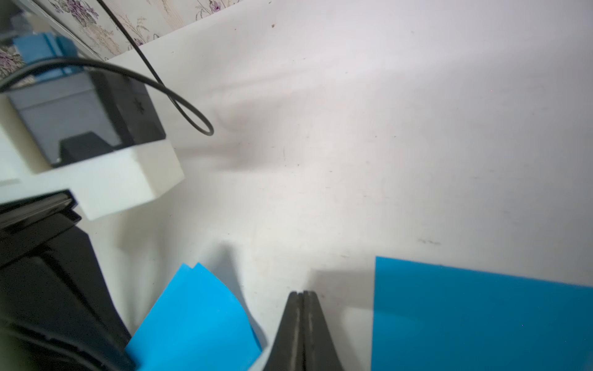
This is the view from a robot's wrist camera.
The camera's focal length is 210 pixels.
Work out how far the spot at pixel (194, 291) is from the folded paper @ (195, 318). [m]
0.013 m
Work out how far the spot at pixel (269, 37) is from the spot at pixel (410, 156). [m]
0.198 m
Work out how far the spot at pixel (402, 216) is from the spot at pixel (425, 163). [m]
0.029 m
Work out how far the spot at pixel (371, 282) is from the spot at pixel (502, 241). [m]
0.054 m
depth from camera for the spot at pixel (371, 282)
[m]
0.096 m
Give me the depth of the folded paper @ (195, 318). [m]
0.111 m
